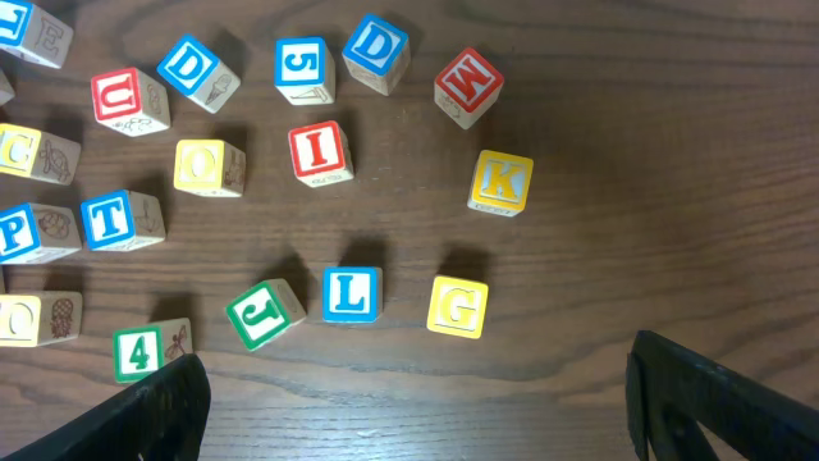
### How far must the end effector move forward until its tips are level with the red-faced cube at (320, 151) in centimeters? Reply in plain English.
16.6 cm ahead.

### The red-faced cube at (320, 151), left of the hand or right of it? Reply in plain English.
From what I can see, left.

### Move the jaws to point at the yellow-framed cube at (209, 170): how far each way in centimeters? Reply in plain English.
Jog 11.7 cm left and 0.0 cm up.

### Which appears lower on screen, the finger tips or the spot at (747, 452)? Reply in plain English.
In the 2D image, the spot at (747, 452) appears lower than the finger tips.

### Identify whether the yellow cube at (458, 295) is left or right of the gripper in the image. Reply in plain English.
Right, no doubt.

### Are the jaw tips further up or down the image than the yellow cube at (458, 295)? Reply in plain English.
In the image, the jaw tips appear further down.

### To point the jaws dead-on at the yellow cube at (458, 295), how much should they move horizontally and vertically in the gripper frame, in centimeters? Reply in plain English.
The gripper should go 2.9 cm right and 5.7 cm down.

